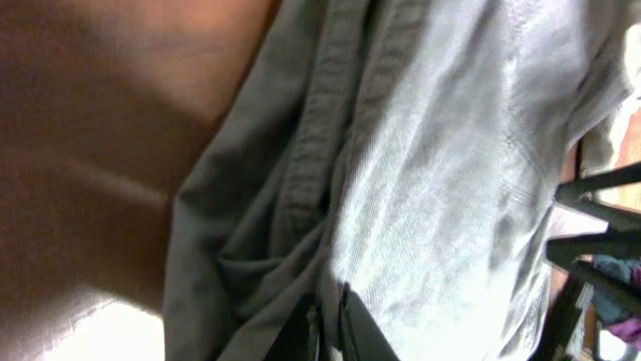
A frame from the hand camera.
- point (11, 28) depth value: 7.7 cm
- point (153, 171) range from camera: 10.0 cm
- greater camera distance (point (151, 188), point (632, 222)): point (632, 222)
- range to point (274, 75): 11.8 cm
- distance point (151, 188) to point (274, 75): 5.3 cm
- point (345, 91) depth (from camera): 12.4 cm
